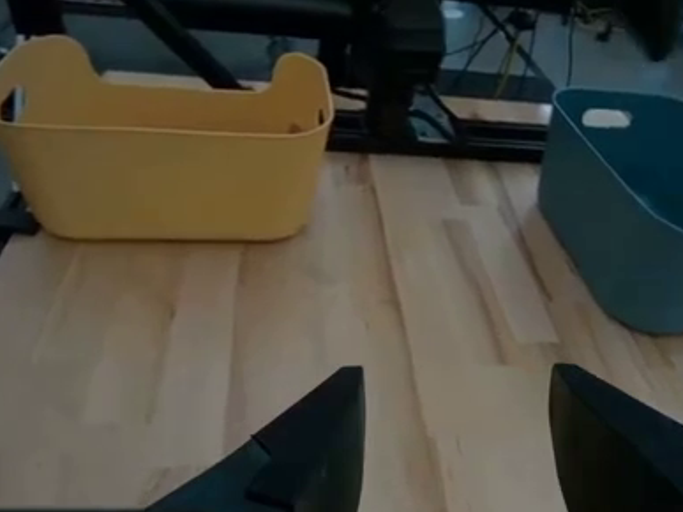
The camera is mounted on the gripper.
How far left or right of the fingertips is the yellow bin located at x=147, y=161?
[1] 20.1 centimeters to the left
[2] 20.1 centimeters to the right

[1]

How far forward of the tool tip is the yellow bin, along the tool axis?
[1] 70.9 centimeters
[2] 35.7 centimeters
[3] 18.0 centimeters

[2]

